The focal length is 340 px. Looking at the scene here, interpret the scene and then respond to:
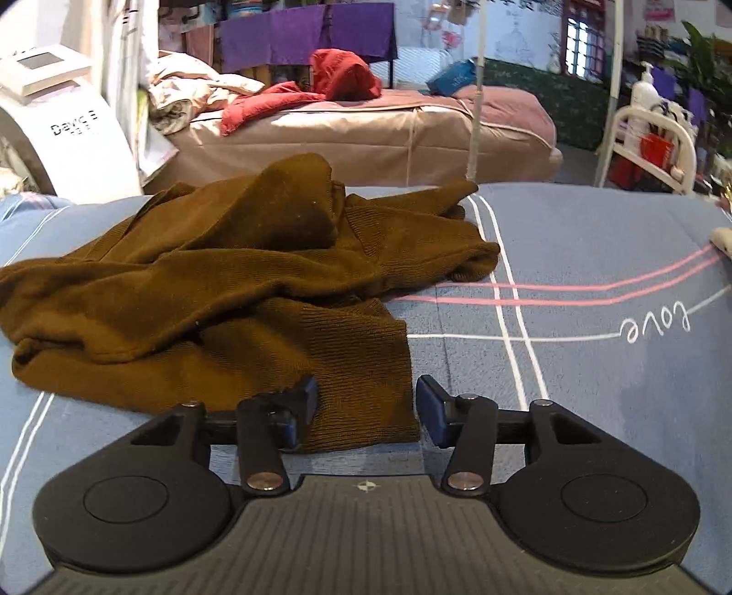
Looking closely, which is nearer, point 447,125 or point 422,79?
point 447,125

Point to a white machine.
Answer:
(68, 132)

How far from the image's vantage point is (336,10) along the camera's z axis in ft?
4.109

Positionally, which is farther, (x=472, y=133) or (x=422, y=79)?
(x=422, y=79)

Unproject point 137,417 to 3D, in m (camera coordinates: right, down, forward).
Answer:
(-0.123, 0.063, 0.141)

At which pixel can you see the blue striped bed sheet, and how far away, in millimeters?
[594, 375], 152 millimeters

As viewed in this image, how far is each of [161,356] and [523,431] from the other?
0.181m

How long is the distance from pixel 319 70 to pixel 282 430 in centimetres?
116.7

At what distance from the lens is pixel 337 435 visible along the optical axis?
0.130 meters

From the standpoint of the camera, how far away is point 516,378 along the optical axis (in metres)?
0.153

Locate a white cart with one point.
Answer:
(649, 142)

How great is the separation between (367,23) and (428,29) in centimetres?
167.2

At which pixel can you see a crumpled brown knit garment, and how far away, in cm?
[220,284], 17.1 cm

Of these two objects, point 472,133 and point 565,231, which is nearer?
point 565,231

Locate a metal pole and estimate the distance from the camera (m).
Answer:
(479,93), 0.654 m

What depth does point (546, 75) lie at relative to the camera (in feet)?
7.616

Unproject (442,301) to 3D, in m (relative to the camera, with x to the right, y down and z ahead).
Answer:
(0.042, 0.001, 0.193)

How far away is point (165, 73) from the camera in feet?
2.536

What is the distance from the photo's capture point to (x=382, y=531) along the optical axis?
0.044 metres

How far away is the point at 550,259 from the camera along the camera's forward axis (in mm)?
225

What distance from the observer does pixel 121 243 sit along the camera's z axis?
232 mm

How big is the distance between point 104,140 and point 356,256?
3.229 feet
